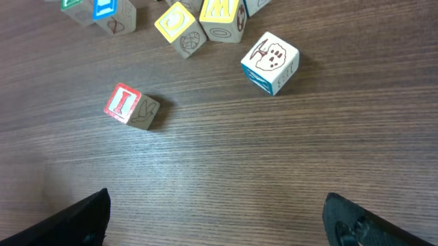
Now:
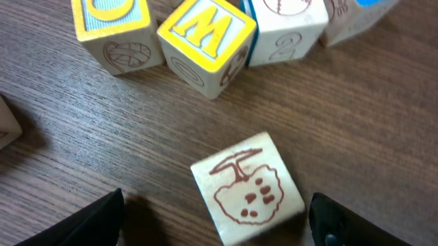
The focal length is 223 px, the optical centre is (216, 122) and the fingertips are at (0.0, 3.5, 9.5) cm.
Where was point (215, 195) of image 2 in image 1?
[256, 65]
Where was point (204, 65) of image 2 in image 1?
[226, 21]
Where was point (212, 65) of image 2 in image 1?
[230, 19]
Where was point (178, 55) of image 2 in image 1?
[213, 24]
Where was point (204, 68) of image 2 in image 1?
[227, 22]
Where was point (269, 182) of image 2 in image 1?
[277, 49]
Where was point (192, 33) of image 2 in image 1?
[214, 12]
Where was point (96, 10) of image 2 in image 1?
[170, 27]
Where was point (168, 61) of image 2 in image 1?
[209, 35]
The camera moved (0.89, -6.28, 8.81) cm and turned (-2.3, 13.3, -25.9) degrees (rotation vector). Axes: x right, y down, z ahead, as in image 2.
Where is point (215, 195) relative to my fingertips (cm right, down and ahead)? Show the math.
Same point in image 1: (256, 65)
Lens distortion: small
Without the rotation = (256, 65) rotated by (2.3, -13.3, 25.9) degrees = (228, 69)
Disparity in y = 69 - 195 = -126 px
Pixels from centre = 69 - 122 = -53 px
Depth = (focal length * move down - pixels from centre * move ahead) / disparity = (223 * (-6.28) - (-53) * 8.81) / (-126) = (-1400.44 - (-466.93)) / (-126) = -933.51 / (-126) = 7.4 cm
Right of the camera = (x - centre x) * depth / focal length = (215 - 216) * 7.4 / 223 = 0.0 cm
Down from the camera = (y - centre y) * depth / focal length = (195 - 122) * 7.4 / 223 = 2.4 cm
Offset = (right, down, depth) - fingertips = (0.0, 2.4, 7.4) - (0.0, 3.5, 9.5) = (0.0, -1.1, -2.1) cm
Is that point where the fingertips would close? no
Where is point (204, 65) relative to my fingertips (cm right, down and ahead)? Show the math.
Same point in image 1: (226, 21)
Lens distortion: small
Without the rotation = (226, 21) rotated by (2.3, -13.3, 25.9) degrees = (221, 14)
Disparity in y = 14 - 65 = -51 px
Pixels from centre = 14 - 122 = -108 px
Depth = (focal length * move down - pixels from centre * move ahead) / disparity = (223 * (-6.28) - (-108) * 8.81) / (-51) = (-1400.44 - (-951.48)) / (-51) = -448.96 / (-51) = 8.8 cm
Right of the camera = (x - centre x) * depth / focal length = (204 - 216) * 8.8 / 223 = -0.5 cm
Down from the camera = (y - centre y) * depth / focal length = (65 - 122) * 8.8 / 223 = -2.2 cm
Offset = (right, down, depth) - fingertips = (-0.5, -2.2, 8.8) - (0.0, 3.5, 9.5) = (-0.5, -5.7, -0.7) cm
Is that point where the fingertips would close? no
